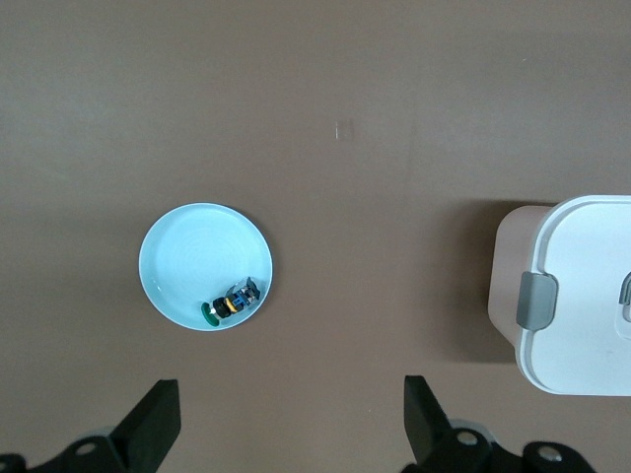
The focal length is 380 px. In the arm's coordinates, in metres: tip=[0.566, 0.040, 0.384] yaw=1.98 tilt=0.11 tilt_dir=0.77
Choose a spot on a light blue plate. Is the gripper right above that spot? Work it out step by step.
Light blue plate: pixel (202, 246)
Spot straight below the gripper: (300, 231)
Error right in the image ≈ -0.141 m
Error up in the image ≈ -0.018 m
Image right, in the arm's axes = (cos(yaw), sin(yaw)) = (cos(1.98), sin(1.98)) = (-0.398, 0.917)
Image up, in the arm's axes = (-sin(yaw), cos(yaw)) = (-0.917, -0.398)
Move = error right × image right + error up × image up = -0.141 × (-0.398, 0.917) + (-0.018) × (-0.917, -0.398) = (0.073, -0.122) m
New position = tip + move = (0.566, 0.040) + (0.073, -0.122) = (0.639, -0.082) m
Length of the move = √(0.073² + (-0.122)²) = 0.142 m
Lined up (within 0.02 m)? 0.142 ≥ 0.02, so no
